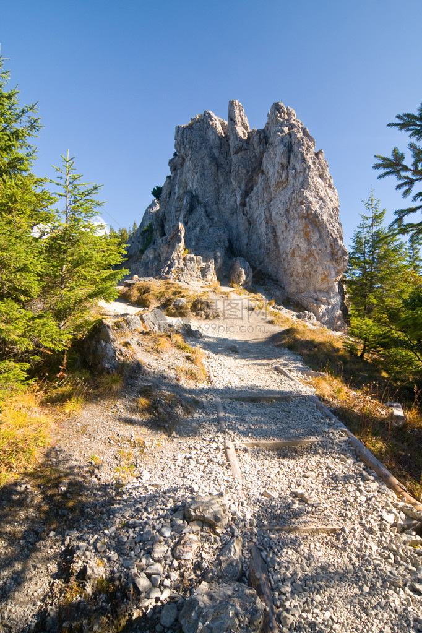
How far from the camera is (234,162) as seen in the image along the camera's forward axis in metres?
45.3

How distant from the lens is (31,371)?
22.8 feet

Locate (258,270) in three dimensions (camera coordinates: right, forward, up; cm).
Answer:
(717, 4212, 694)

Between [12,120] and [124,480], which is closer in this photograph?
[124,480]

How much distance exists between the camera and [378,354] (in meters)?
13.4

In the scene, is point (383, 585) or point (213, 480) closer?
point (383, 585)

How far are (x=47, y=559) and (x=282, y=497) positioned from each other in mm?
3505

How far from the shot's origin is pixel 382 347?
12523mm

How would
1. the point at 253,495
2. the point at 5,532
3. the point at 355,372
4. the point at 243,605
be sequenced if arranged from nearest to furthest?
1. the point at 243,605
2. the point at 5,532
3. the point at 253,495
4. the point at 355,372

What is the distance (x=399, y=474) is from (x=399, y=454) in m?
0.78

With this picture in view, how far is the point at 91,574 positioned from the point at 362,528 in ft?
12.2

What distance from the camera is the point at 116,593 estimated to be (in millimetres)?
3117

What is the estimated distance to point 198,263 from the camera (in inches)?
1431

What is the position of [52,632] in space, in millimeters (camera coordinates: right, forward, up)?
(-1540, 2742, -3073)

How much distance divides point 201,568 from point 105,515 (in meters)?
1.57

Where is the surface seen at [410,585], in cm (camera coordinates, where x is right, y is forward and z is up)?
(236, 333, -319)

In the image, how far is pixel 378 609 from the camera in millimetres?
3066

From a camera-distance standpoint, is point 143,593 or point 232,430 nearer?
point 143,593

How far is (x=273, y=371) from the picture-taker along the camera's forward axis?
36.6ft

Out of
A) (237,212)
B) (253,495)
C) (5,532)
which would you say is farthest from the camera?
(237,212)

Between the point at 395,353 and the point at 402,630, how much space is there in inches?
378

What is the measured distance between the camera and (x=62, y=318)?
713 centimetres

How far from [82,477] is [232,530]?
256cm
